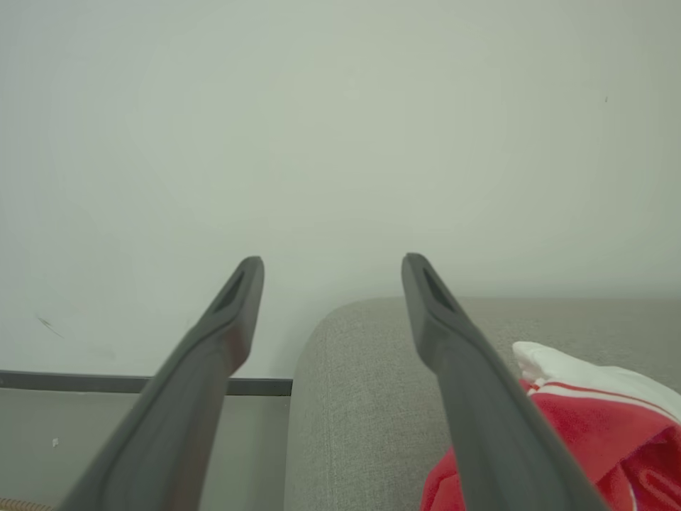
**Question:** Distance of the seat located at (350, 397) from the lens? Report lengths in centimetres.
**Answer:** 31.6 centimetres

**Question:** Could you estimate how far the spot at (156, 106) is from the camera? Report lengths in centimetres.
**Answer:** 41.7 centimetres

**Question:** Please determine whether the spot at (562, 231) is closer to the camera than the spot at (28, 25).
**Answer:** No

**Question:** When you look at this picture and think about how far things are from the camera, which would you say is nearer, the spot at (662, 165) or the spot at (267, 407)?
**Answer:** The spot at (662, 165)

